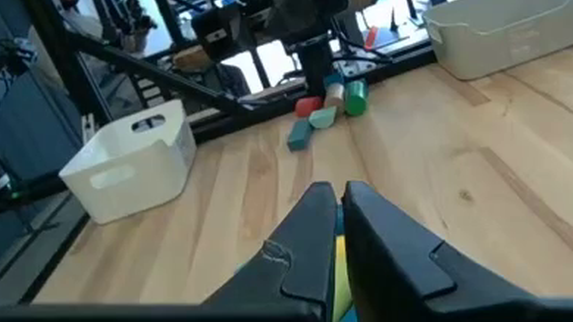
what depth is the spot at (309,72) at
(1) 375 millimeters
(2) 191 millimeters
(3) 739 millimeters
3

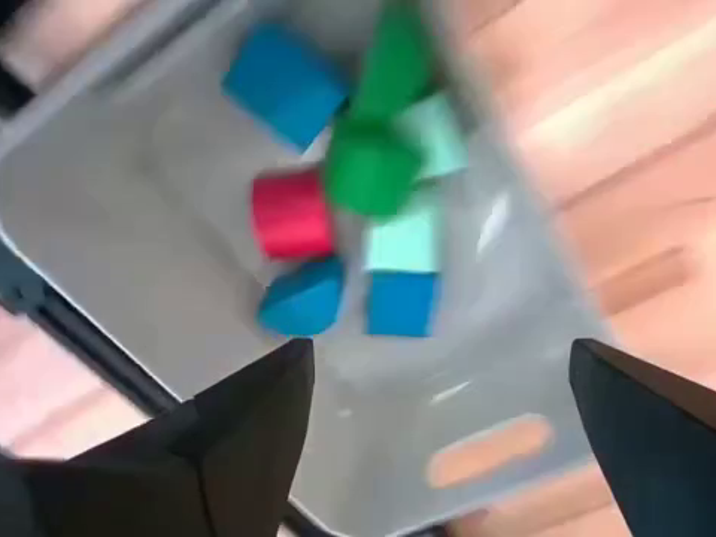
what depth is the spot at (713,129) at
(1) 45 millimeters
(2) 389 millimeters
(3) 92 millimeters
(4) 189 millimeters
4

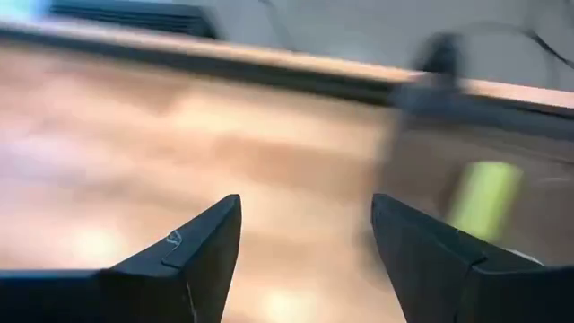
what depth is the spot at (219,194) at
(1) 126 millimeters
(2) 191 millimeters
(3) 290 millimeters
3

